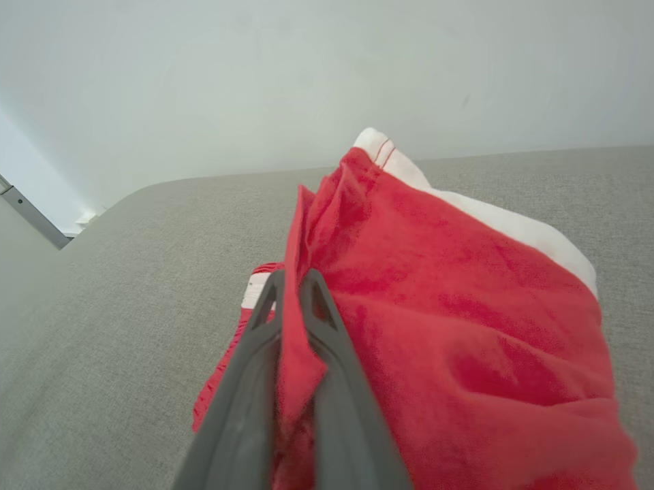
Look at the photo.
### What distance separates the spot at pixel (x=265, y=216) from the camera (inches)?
It's roughly 14.2 in from the lens.

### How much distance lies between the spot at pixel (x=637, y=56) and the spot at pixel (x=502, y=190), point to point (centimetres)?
Roughly 24.1 cm in a straight line.

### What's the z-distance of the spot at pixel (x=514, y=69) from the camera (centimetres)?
Somewhere near 40.1 cm.

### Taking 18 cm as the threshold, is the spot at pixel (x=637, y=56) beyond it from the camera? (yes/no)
Yes

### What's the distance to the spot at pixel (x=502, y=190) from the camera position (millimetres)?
Looks like 277 mm.

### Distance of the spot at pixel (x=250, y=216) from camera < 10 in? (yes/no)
No

